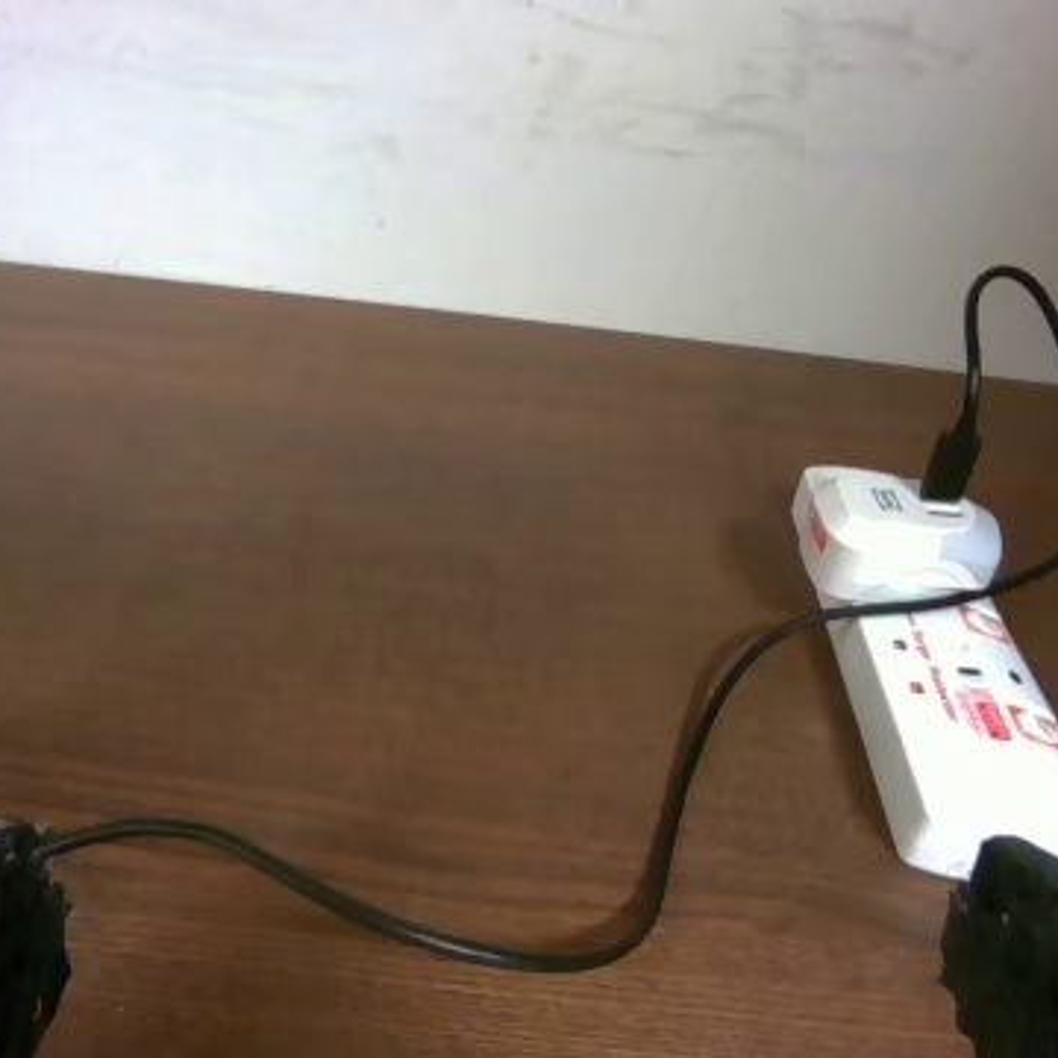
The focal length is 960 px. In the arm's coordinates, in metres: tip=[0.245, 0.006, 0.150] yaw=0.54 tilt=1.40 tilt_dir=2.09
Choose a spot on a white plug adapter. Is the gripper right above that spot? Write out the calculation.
White plug adapter: at (977, 765)
Going straight down, the gripper lands: below the picture
Error right in the picture ≈ 0.161 m
Error up in the picture ≈ 0.147 m
Picture right, in the arm's axes = (cos(yaw), sin(yaw)) = (cos(0.54), sin(0.54)) = (0.858, 0.514)
Picture up, in the arm's axes = (-sin(yaw), cos(yaw)) = (-0.514, 0.858)
Move = error right · picture right + error up · picture up = 0.161 · (0.858, 0.514) + 0.147 · (-0.514, 0.858) = (0.063, 0.209) m
Goal = tip + move = (0.245, 0.006) + (0.063, 0.209) = (0.308, 0.215) m
Distance to move = √(0.063² + 0.209²) = 0.218 m
Lined up (within 0.02 m)? 0.218 ≥ 0.02, so no
